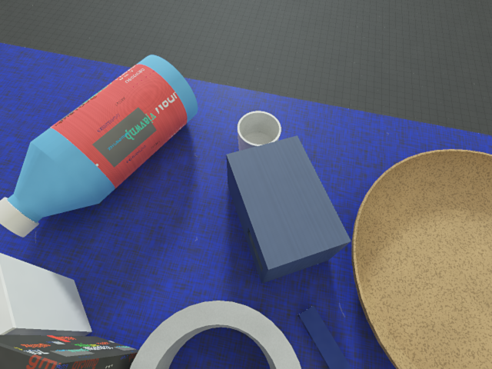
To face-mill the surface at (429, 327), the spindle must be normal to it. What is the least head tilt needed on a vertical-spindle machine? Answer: 0 deg
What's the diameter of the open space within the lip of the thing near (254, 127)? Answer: 3.7 cm
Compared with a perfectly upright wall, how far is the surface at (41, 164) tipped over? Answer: 58 deg
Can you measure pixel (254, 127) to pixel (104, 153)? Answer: 14.0 cm
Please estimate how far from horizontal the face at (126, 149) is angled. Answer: 65 deg
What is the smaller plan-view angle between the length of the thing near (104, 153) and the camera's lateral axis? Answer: 53 deg
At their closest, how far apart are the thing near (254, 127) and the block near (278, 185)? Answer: 1.2 cm
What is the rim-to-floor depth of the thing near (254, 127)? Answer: 2.9 cm
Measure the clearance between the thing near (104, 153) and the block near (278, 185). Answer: 6.4 cm
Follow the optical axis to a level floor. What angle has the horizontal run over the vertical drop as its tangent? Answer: 27 deg
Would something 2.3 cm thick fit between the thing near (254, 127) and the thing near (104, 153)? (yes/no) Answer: yes
